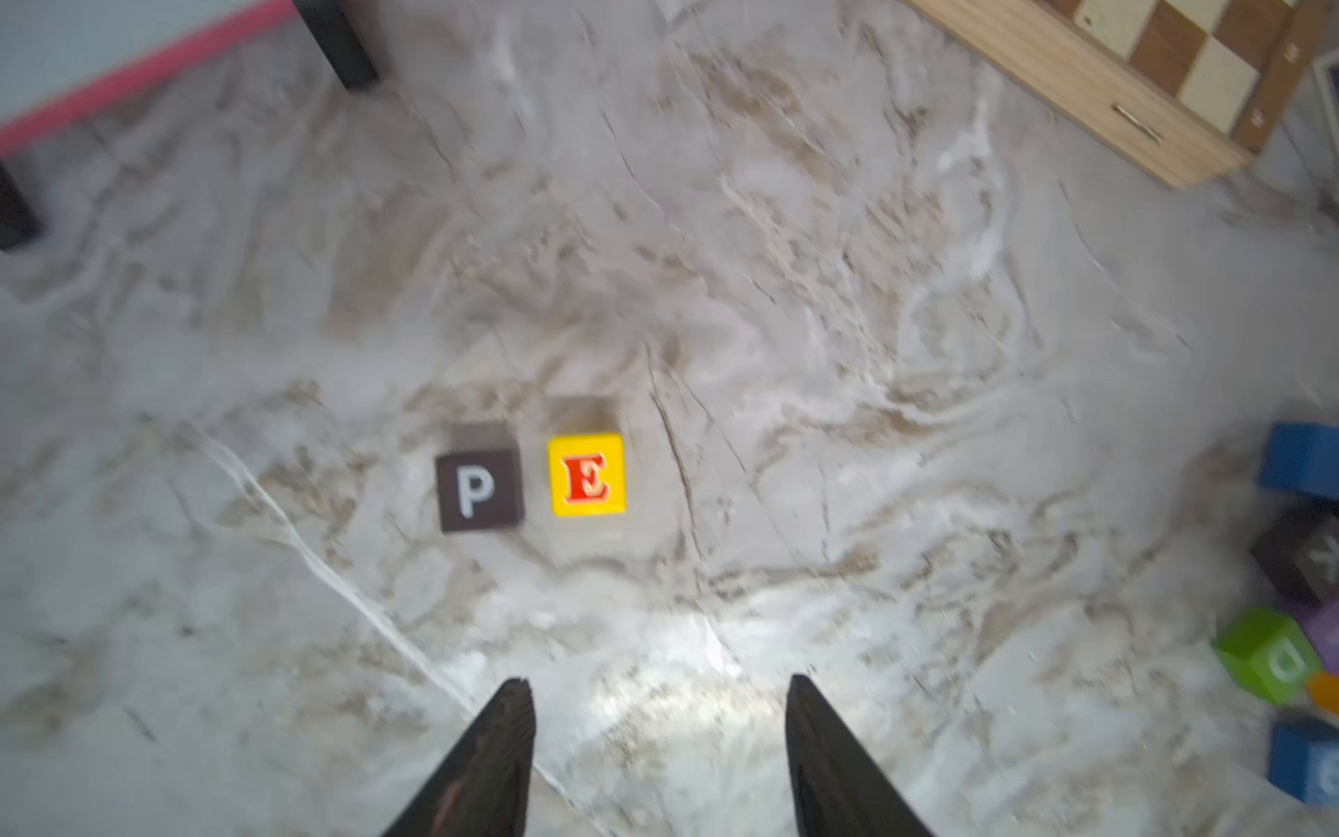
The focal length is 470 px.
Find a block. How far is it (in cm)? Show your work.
Position in the image: (588, 486)
Edge pixels: (584, 435), (590, 515)
Apparent size = √((590 - 584)² + (515 - 435)²) = 80 px
Physical size ≈ 2.9 cm
Distance = focal length · physical size / apparent size = 470 · 2.9 / 80 = 17.0 cm
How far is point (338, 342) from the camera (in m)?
0.188
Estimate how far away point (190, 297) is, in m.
0.182
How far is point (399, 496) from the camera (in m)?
0.195
